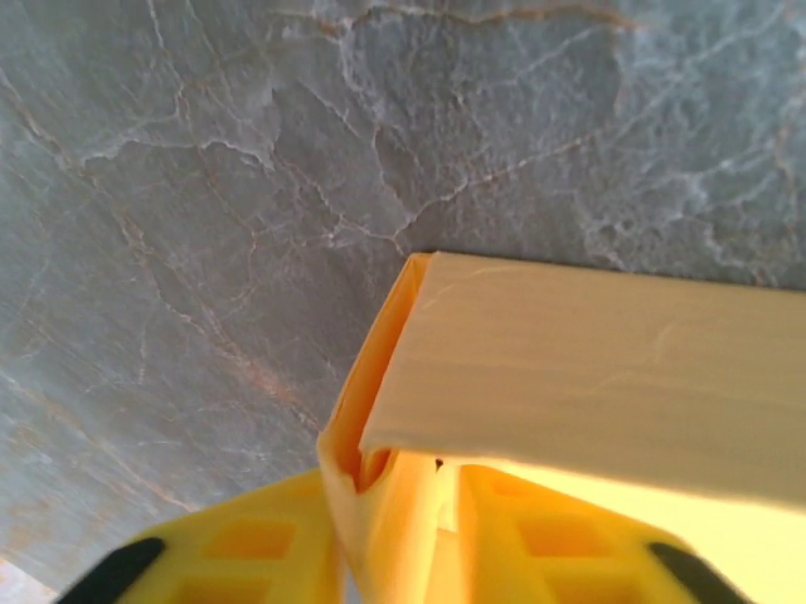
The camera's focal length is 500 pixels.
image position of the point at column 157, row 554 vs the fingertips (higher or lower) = lower
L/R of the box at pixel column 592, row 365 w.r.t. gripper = right
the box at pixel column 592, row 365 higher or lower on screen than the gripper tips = higher
